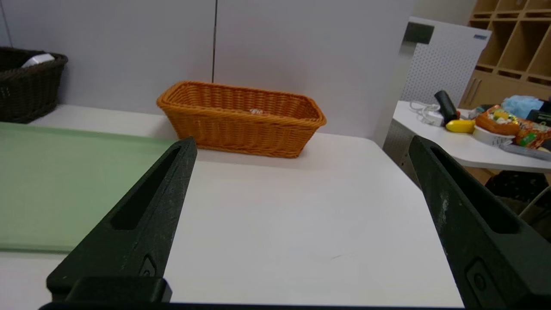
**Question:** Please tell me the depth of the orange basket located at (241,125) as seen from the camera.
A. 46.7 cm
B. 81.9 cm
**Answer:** A

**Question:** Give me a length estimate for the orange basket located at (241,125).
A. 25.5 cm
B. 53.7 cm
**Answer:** A

